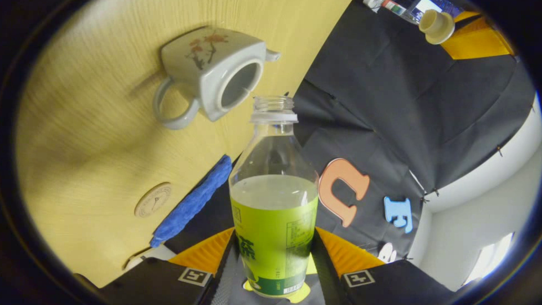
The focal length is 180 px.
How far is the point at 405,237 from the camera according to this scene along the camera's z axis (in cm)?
85.1

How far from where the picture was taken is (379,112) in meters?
0.887

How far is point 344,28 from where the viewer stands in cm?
65.0

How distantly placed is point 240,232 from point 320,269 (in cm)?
6.1

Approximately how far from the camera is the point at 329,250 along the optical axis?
93 mm

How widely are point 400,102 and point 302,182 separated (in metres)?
1.017

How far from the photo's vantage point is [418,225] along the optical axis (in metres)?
0.950

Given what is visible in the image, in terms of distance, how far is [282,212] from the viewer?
93 millimetres

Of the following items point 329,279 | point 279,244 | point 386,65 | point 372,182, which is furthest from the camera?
point 372,182

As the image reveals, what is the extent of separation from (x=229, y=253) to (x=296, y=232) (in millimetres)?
45

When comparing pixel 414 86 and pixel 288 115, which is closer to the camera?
pixel 288 115

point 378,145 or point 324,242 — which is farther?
point 378,145

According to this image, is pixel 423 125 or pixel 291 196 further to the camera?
pixel 423 125

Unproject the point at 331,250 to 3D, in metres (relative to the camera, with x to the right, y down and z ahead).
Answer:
(0.038, 0.071, 0.092)

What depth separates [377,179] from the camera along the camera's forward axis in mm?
907

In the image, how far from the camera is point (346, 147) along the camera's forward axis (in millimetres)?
896

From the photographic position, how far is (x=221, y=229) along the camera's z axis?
0.561m

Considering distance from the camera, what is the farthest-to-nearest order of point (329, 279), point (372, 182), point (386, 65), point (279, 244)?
point (372, 182)
point (386, 65)
point (279, 244)
point (329, 279)

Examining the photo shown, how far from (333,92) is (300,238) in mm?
1042

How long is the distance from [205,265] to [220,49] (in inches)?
6.18

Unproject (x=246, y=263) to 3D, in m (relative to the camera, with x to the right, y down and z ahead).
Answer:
(-0.020, 0.097, 0.112)

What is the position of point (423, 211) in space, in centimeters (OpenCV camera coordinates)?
(132.3, 59.1, 103.6)

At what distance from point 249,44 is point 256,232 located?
146mm
